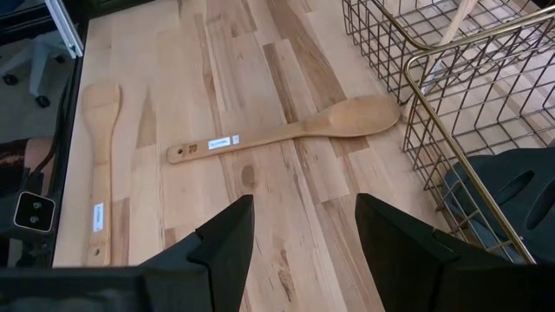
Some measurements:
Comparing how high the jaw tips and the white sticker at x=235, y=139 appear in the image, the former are lower.
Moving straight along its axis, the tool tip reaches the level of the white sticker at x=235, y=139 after 259mm.
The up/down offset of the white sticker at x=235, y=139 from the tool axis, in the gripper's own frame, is 54mm down.
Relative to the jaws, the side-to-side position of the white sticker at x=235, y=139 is 73mm to the left.
